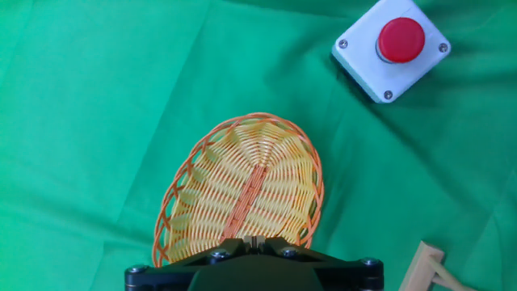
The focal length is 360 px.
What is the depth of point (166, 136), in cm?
39.8
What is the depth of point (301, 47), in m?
0.378
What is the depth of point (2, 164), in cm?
41.6
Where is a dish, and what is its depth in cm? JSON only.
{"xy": [241, 186], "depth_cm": 38.6}
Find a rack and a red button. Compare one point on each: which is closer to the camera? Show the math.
Rack: at (424, 271), depth ≈ 37.7 cm
Red button: at (391, 48), depth ≈ 28.2 cm
Compare the depths: 28.2 < 37.7
Closer: red button
